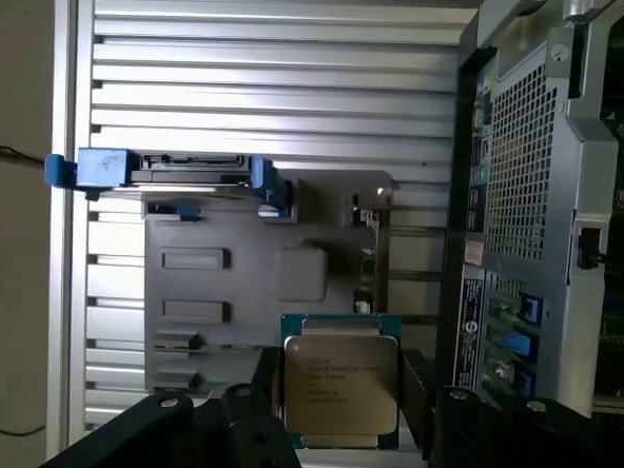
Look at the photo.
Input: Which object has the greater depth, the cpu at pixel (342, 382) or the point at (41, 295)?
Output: the point at (41, 295)
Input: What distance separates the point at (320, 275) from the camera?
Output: about 222mm
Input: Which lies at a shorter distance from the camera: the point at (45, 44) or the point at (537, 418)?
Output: the point at (537, 418)
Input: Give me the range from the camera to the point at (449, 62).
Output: about 360mm
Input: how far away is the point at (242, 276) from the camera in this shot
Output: about 361mm
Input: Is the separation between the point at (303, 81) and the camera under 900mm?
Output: yes
